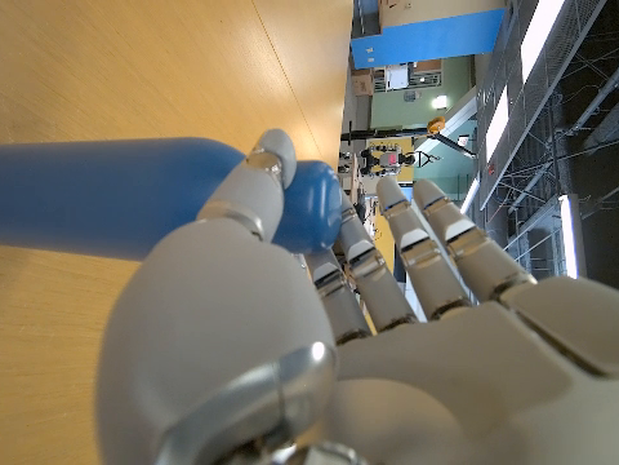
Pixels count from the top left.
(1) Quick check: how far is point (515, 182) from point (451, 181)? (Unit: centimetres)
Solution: 102.1 cm
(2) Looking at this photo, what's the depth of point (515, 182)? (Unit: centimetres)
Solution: 443.5 cm
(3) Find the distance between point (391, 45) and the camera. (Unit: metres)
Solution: 5.241 m
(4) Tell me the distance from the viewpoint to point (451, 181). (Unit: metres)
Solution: 5.219 m
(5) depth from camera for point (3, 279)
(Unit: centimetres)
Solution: 22.5 cm
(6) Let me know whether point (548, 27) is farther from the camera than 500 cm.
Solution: no
